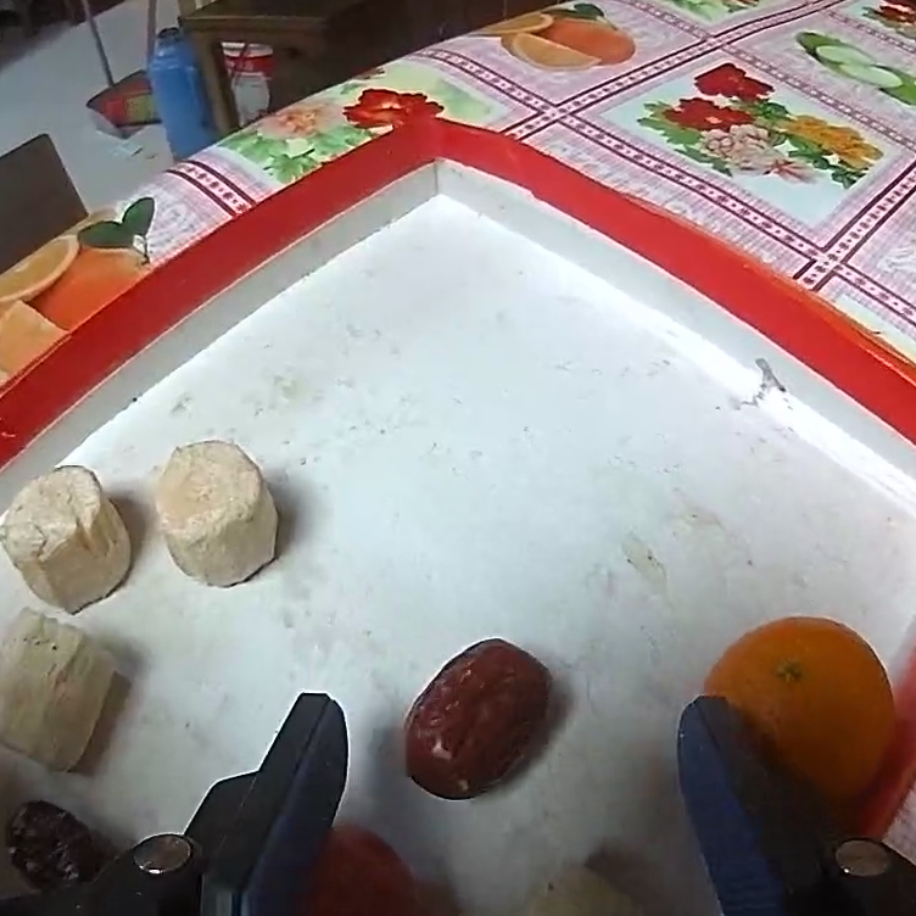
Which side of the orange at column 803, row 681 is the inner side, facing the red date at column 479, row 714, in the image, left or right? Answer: left
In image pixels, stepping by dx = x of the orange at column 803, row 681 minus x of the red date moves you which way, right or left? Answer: right
